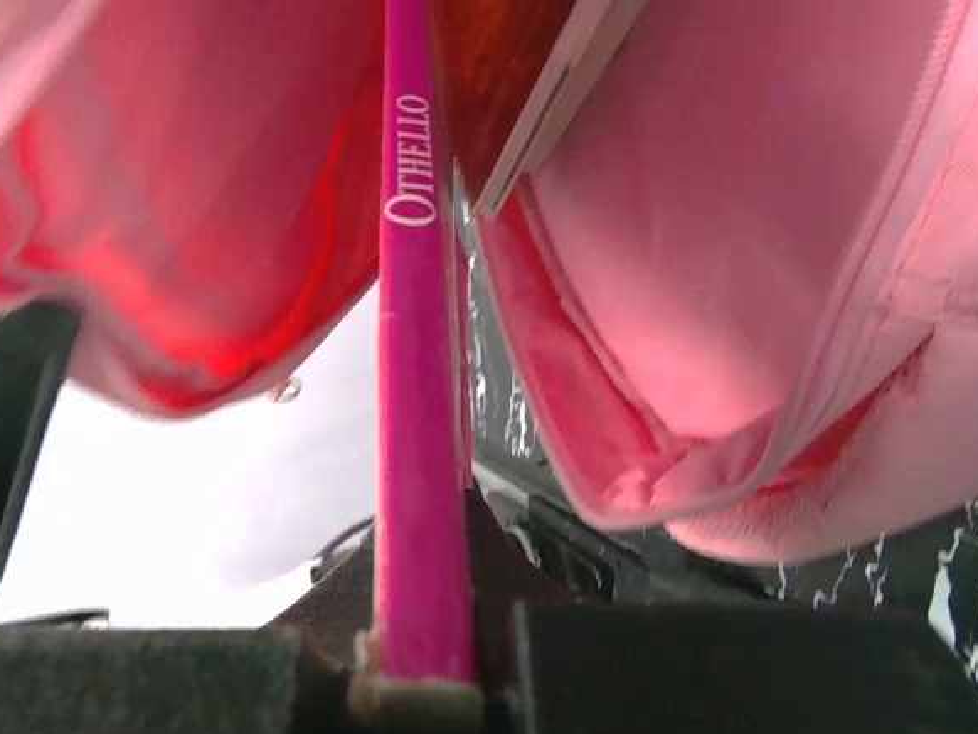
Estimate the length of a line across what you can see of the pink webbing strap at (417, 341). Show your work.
Real size ~ 1.0 cm
Edges: (379, 343), (460, 340)
Size in pixels = sqrt((460 - 379)**2 + (343 - 340)**2) = 81 px
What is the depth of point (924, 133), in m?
0.107
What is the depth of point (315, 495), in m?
0.780
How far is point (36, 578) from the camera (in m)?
0.706
